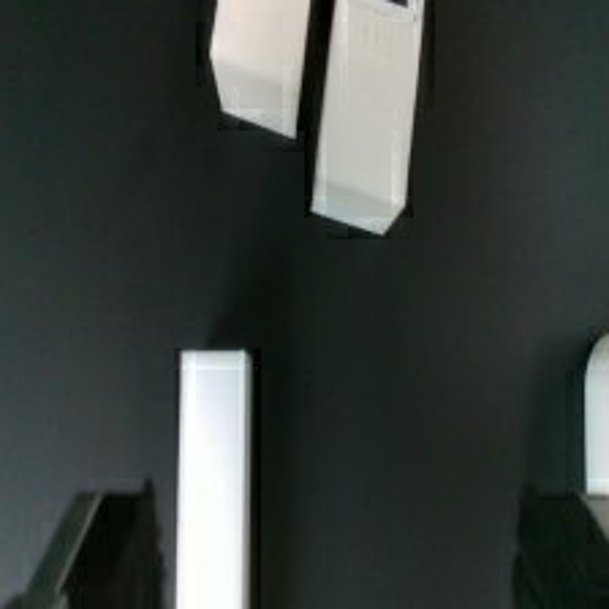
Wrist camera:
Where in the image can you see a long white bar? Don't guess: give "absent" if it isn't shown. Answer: (213, 477)
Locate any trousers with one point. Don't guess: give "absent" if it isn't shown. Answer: absent
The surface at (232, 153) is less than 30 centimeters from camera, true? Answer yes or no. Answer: Yes.
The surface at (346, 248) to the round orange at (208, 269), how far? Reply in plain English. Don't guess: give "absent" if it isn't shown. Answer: absent
